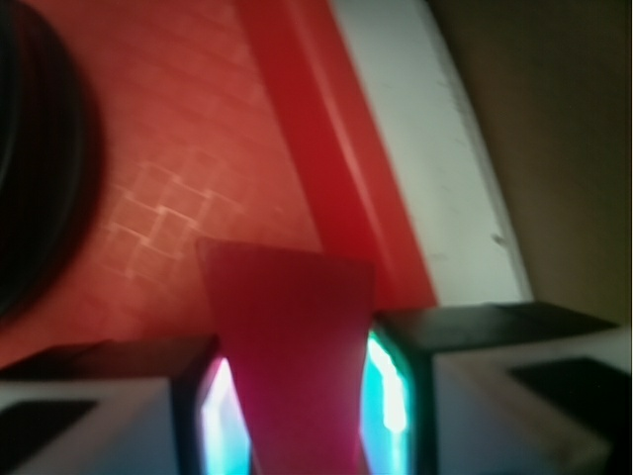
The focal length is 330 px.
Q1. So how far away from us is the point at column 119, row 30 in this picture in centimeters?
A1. 8.0

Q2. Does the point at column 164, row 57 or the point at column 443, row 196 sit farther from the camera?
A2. point at column 443, row 196

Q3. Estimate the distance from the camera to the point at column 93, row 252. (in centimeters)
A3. 7.8

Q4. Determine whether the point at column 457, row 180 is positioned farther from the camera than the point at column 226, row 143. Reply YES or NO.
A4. YES

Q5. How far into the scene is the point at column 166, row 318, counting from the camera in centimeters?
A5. 8.2

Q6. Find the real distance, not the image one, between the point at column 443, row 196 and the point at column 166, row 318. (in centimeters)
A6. 9.4

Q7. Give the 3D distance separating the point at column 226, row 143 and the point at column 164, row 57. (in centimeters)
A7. 2.8

